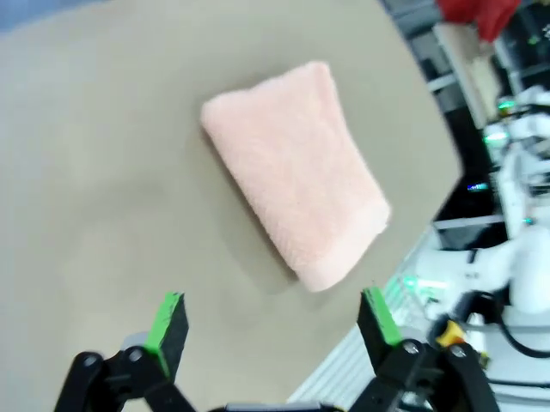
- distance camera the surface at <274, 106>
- 35.9 centimetres
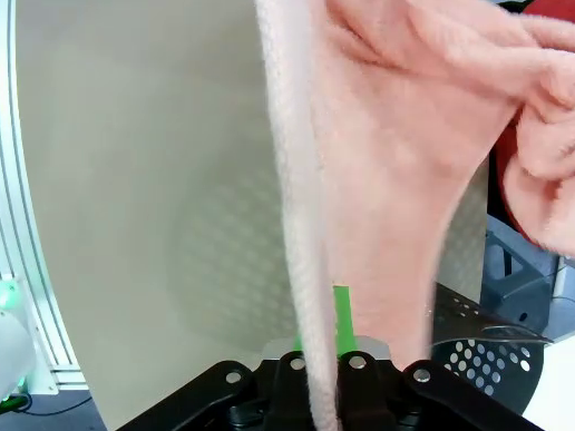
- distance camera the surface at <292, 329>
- 52.5 centimetres
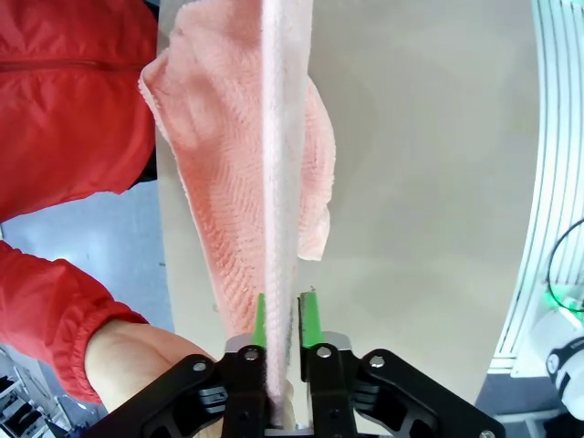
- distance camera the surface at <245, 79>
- 34.9 centimetres
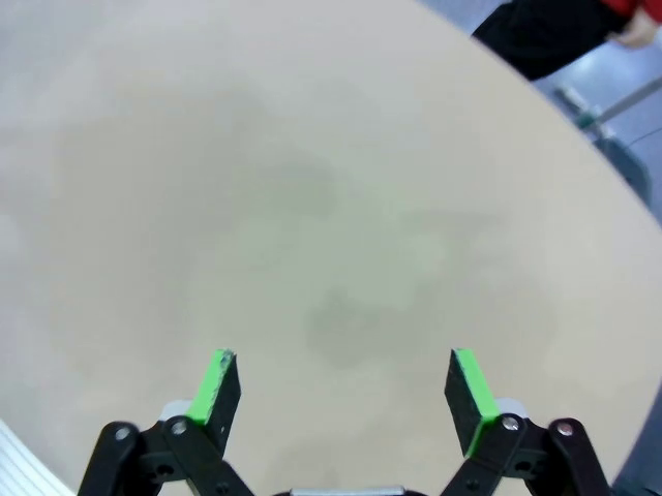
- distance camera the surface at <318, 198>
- 29.4 centimetres
